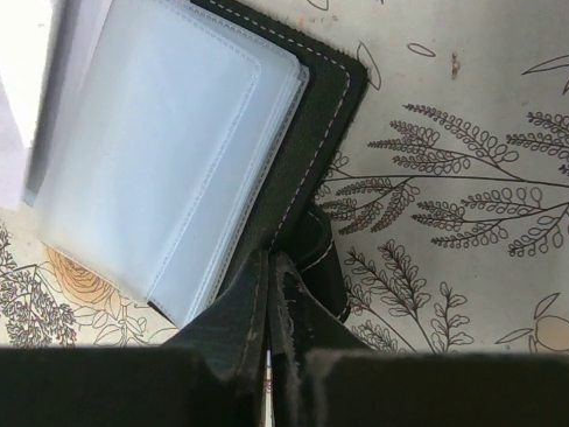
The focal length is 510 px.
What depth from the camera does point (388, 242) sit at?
0.138 metres

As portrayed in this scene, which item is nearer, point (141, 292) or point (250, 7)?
point (250, 7)

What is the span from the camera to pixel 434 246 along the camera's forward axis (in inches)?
5.23

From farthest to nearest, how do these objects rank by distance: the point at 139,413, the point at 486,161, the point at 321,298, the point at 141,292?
the point at 141,292
the point at 321,298
the point at 486,161
the point at 139,413

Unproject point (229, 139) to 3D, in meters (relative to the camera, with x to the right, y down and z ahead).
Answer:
(-0.016, -0.021, 0.142)

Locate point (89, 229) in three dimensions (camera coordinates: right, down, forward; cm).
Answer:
(-6.9, 0.5, 17.5)

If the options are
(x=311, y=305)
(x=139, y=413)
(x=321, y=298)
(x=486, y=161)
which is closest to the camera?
(x=139, y=413)

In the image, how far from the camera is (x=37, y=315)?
0.707ft

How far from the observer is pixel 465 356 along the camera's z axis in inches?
1.34

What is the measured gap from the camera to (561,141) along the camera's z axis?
115mm

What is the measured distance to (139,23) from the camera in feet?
0.490

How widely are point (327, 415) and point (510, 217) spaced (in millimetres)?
106

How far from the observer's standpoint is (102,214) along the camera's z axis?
17.1 cm

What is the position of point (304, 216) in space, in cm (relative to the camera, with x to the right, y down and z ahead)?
(0.6, 0.1, 14.3)

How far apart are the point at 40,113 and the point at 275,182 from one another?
0.092 meters

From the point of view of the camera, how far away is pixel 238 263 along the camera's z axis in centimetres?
15.1

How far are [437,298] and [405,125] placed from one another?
46 millimetres

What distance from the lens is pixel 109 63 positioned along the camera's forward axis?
15.7cm

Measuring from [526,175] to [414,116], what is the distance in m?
0.030

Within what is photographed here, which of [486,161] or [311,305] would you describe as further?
[486,161]

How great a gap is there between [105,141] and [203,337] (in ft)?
0.335
